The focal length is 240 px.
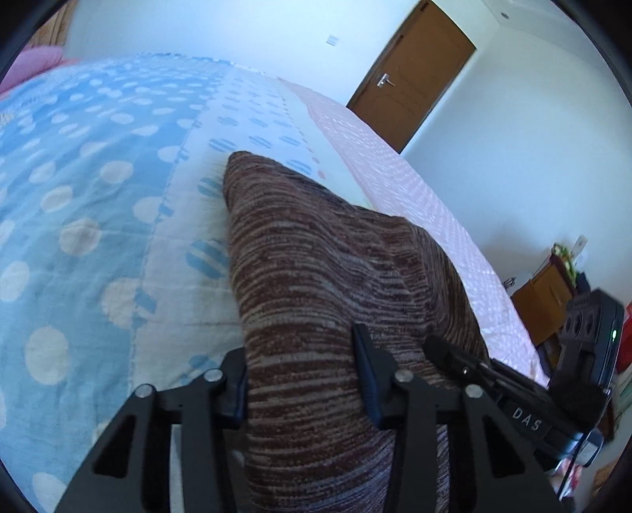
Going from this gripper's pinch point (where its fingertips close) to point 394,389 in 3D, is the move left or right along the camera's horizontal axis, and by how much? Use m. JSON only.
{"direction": "right", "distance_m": 0.029}

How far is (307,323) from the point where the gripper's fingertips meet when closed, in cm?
4.1

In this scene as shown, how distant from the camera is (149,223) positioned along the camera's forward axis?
0.13 m

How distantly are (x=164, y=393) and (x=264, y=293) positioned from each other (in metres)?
0.06

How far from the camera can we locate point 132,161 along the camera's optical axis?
15.6cm

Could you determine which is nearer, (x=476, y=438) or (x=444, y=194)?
(x=476, y=438)

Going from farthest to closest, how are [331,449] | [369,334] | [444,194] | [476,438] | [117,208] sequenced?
[444,194] → [117,208] → [369,334] → [331,449] → [476,438]

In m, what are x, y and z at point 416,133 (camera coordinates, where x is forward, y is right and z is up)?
(2.264, 1.234, 1.567)

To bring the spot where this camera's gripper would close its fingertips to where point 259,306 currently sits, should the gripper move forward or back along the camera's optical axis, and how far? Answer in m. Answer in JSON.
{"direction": "back", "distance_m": 0.036}

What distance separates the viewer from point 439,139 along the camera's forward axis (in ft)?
6.63

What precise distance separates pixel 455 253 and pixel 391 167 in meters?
0.27

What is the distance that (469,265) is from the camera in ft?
1.19

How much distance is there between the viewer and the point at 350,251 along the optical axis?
15.2 centimetres

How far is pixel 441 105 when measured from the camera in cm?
192.8

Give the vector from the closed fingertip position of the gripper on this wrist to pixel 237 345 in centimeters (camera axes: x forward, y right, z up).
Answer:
(-1.6, -3.6, -0.3)

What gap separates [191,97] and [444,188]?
234.9cm

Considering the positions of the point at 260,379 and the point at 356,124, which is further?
the point at 356,124

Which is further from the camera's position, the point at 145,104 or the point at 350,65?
the point at 350,65

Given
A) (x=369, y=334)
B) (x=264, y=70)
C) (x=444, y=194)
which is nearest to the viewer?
(x=369, y=334)

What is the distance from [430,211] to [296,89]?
2.283 ft

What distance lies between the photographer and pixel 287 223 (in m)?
0.12

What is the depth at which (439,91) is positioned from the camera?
1.81 meters

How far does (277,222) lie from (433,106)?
2933mm

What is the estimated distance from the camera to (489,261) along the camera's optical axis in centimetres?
159.9

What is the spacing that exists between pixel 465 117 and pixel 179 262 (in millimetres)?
2744

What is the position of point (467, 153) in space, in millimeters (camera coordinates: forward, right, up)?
(1751, 1499, 1103)

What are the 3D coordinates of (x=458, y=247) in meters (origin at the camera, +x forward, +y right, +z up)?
(0.386, 0.274, 0.042)
